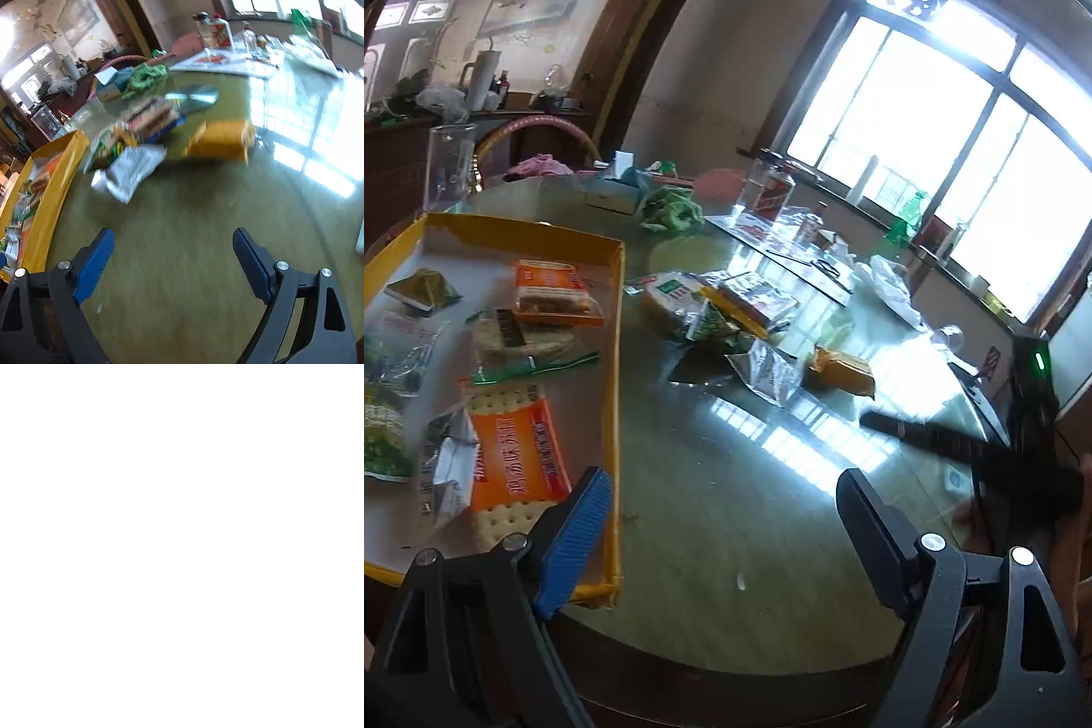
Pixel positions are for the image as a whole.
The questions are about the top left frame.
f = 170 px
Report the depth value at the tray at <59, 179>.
approx. 22.4 centimeters

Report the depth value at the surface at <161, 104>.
approx. 23.2 centimeters

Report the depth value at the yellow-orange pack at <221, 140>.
approx. 17.1 centimeters

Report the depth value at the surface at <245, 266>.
approx. 8.6 centimeters

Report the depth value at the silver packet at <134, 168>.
approx. 20.1 centimeters

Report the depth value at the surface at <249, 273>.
approx. 7.9 centimeters

